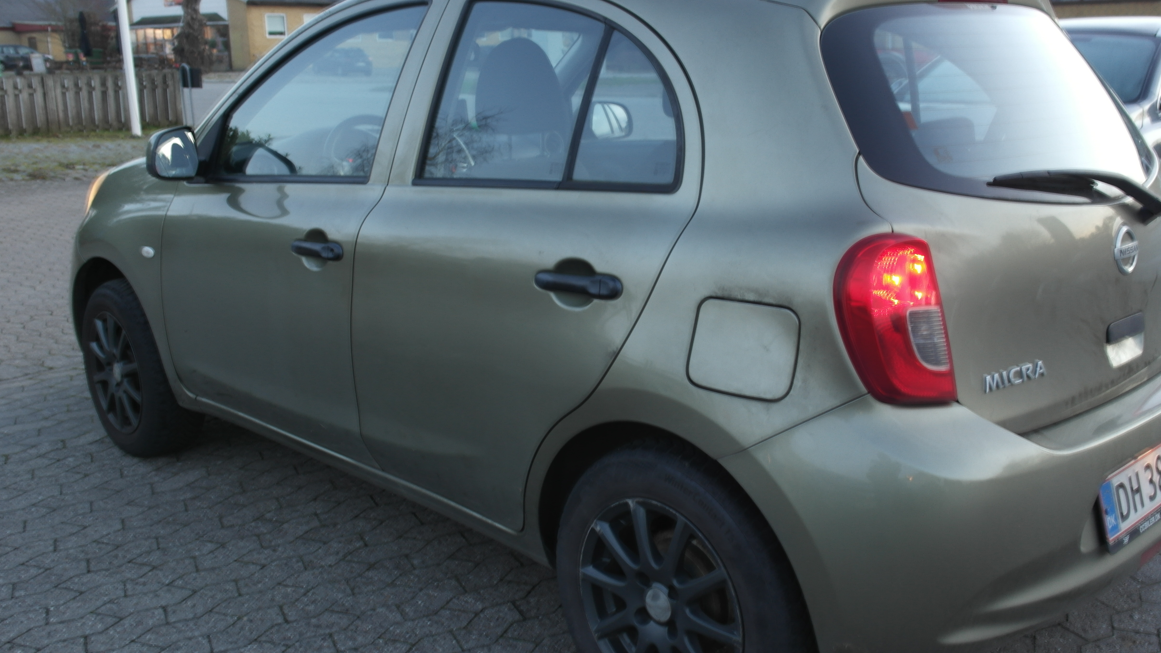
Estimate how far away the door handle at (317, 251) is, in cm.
271.0
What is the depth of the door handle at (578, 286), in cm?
203.8
